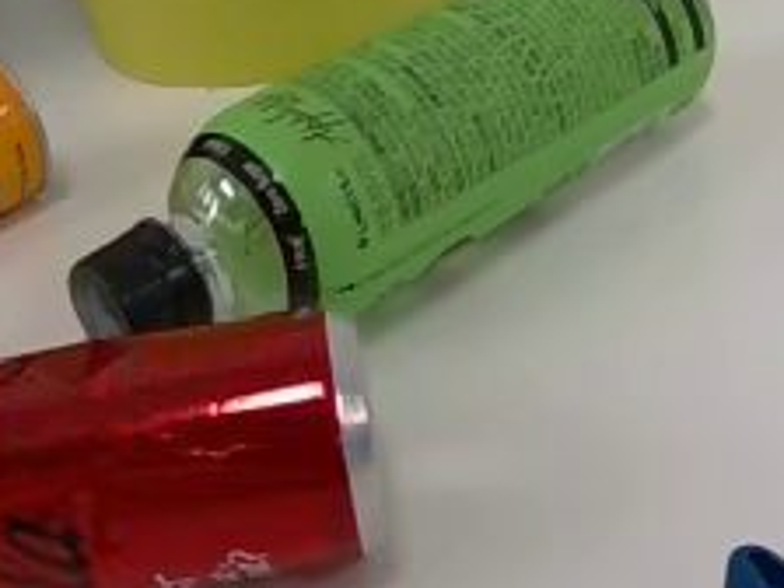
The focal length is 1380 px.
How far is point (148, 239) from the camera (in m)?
0.328
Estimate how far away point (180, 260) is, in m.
0.325
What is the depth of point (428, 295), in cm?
37.5
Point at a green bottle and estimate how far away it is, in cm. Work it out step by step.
Pixel: (351, 180)
Edges: (340, 54), (440, 255)
Apparent size = √((440 − 340)² + (255 − 54)²) = 225 px
True size ≈ 5.8 cm
Depth = focal length × true size ÷ apparent size = 1380 × 5.8 ÷ 225 = 35.6 cm
